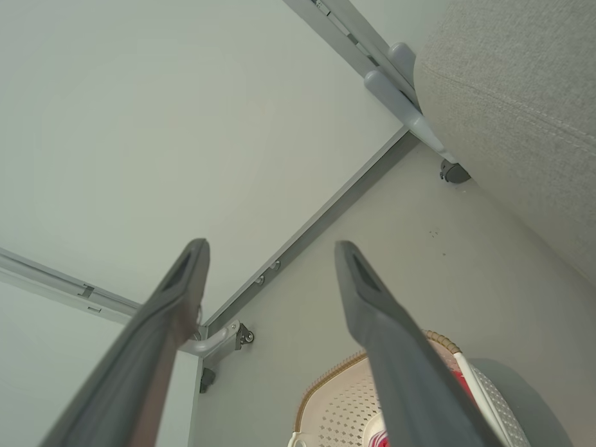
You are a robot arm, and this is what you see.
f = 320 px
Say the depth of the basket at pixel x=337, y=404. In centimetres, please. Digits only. 54.3
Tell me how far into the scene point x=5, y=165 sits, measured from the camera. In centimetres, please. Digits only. 72.3
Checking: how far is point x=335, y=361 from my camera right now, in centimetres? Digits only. 72.7
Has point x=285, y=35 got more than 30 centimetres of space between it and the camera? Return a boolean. true
